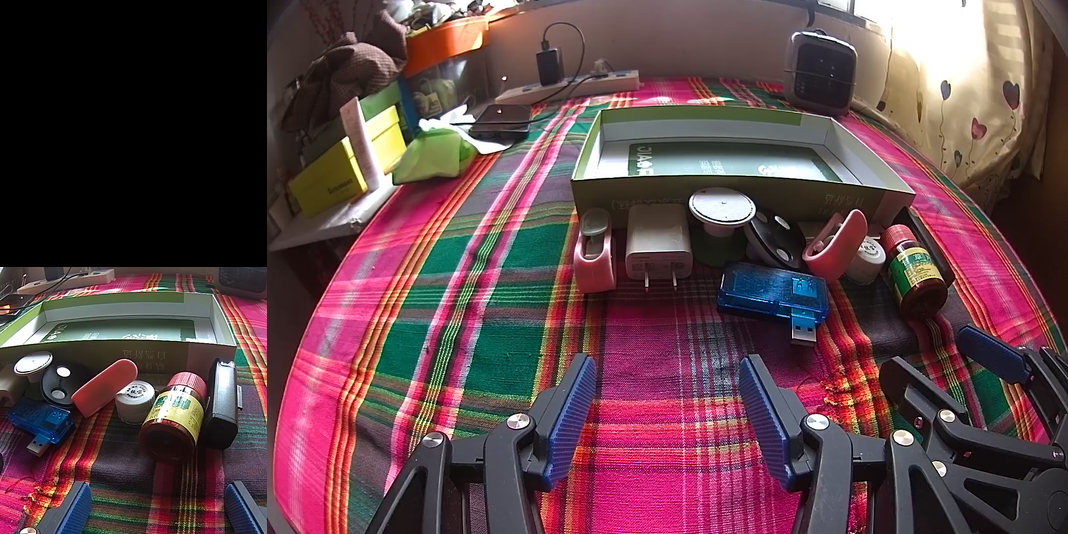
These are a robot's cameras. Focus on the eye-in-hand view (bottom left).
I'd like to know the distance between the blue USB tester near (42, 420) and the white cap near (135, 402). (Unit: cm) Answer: I get 6.4 centimetres.
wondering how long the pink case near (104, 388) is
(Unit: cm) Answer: around 4.8 centimetres
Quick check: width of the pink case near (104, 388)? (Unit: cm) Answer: It measures about 1.9 centimetres.
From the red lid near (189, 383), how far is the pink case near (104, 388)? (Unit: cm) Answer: approx 5.4 centimetres
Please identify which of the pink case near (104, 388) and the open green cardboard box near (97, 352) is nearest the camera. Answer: The closer one is the pink case.
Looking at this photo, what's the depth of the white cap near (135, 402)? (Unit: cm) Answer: Estimated at 14.8 centimetres.
